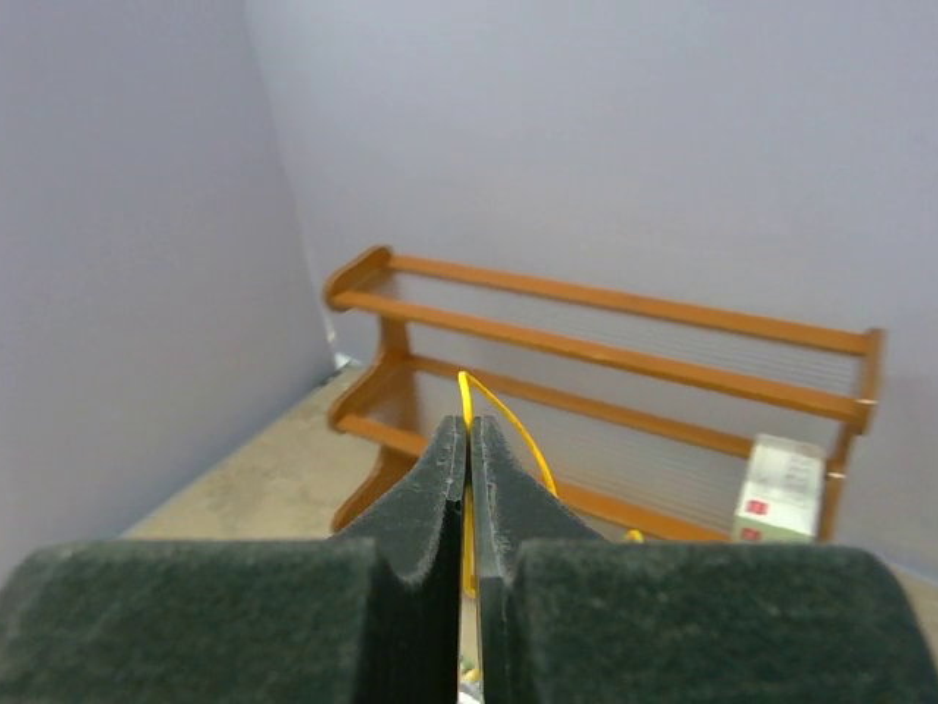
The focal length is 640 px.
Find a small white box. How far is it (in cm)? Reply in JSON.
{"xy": [780, 495], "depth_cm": 50.4}
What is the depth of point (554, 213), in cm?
67.6
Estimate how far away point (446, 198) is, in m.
0.76
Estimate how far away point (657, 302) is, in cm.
57.8
